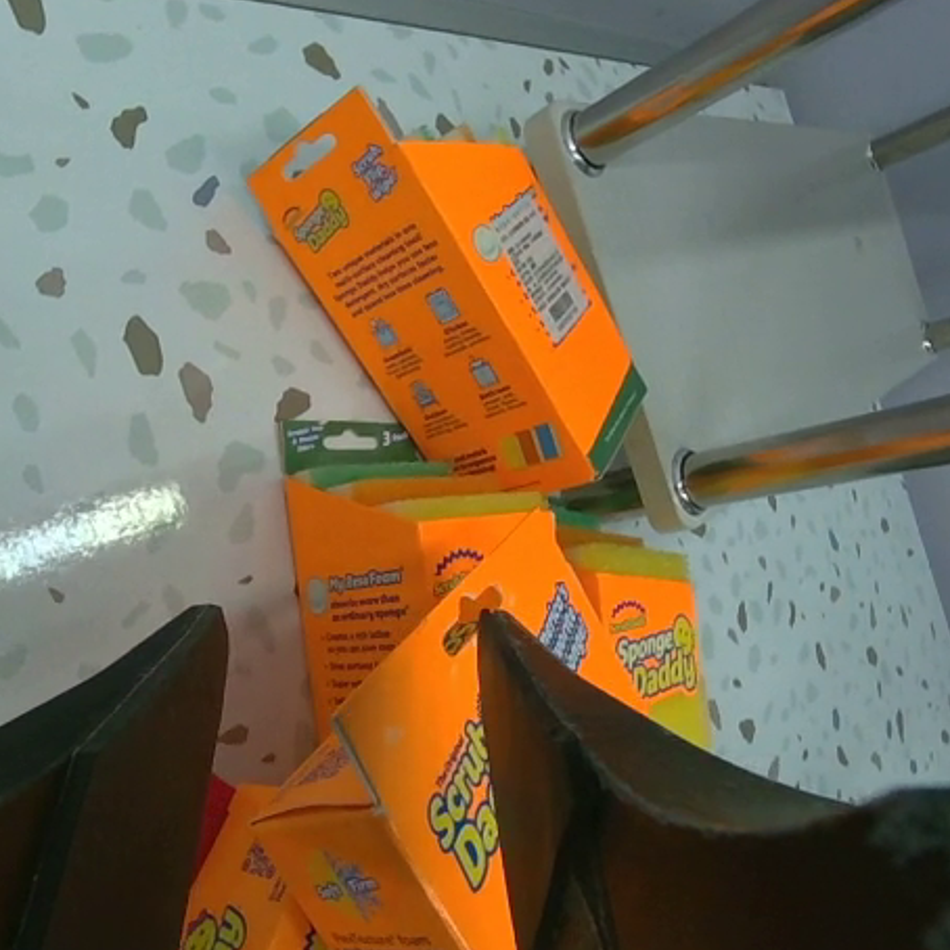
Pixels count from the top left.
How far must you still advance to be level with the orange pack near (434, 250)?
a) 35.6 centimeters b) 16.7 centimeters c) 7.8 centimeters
b) 16.7 centimeters
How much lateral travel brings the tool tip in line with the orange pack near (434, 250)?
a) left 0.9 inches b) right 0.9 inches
b) right 0.9 inches
